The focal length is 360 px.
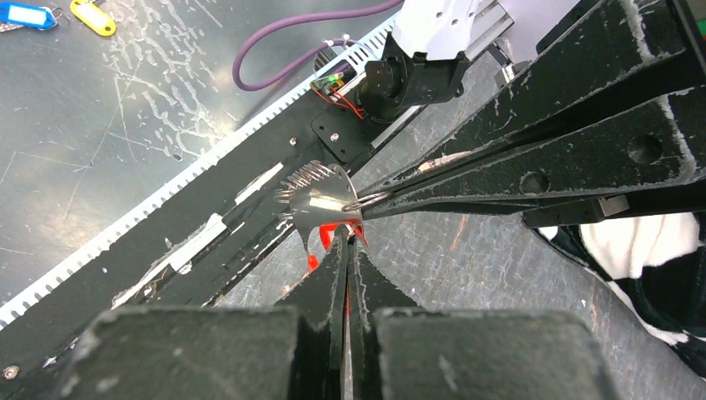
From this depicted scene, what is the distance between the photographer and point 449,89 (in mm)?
381

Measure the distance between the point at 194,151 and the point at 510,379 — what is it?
17.00 inches

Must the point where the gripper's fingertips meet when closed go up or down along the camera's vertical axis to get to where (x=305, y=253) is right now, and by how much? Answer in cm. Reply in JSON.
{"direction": "down", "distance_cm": 4.6}

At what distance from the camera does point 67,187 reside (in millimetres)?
365

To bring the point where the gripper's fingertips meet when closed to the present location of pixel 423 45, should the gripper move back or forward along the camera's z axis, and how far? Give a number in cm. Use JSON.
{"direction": "forward", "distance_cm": 17.8}

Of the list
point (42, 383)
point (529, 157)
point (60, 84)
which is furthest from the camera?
point (60, 84)

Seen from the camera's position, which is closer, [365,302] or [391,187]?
[365,302]

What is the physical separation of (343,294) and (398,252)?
1.263 feet

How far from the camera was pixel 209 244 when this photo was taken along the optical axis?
39.8 centimetres

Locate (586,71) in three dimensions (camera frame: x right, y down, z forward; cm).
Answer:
(6.5, -3.6, 9.8)

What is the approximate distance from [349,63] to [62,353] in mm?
459

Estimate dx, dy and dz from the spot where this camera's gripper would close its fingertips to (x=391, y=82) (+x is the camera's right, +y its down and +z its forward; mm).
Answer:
(43, -138, 218)

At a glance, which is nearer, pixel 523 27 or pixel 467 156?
pixel 467 156

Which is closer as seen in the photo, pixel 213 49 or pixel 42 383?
pixel 42 383

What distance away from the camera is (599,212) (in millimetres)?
133

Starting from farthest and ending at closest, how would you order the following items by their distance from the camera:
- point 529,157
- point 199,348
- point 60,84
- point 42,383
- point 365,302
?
point 60,84
point 42,383
point 529,157
point 365,302
point 199,348

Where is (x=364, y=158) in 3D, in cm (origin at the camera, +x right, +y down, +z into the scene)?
(1.7, -5.6, 47.4)

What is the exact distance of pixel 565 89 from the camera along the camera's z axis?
0.341 ft

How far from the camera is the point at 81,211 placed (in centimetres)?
36.6

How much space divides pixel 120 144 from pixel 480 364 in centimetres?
44.8

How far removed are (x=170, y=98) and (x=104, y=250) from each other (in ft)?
0.59

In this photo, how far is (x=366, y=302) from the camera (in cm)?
7.9

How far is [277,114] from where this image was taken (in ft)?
1.46

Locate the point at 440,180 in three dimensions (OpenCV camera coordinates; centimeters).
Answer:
(3.5, -0.8, 14.2)

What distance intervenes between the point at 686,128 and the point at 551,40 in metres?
0.06

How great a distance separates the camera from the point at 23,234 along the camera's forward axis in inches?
13.69

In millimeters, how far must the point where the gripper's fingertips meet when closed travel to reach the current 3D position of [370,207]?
23
